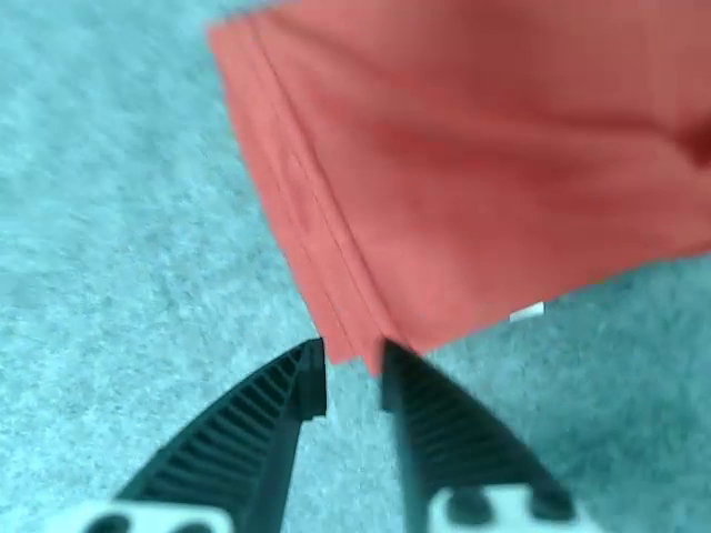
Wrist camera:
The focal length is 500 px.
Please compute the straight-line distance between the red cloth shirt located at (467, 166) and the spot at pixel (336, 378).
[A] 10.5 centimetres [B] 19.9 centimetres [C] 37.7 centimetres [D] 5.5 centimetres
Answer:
A
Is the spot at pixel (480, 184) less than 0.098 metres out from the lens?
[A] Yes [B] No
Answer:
B
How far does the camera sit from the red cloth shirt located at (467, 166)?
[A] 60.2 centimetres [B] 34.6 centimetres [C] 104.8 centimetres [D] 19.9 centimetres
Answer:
D
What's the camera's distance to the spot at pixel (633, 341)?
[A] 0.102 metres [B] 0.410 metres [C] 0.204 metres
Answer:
C
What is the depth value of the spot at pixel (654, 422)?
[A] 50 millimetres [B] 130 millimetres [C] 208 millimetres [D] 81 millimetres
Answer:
C
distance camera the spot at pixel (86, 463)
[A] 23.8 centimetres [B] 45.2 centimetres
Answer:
A
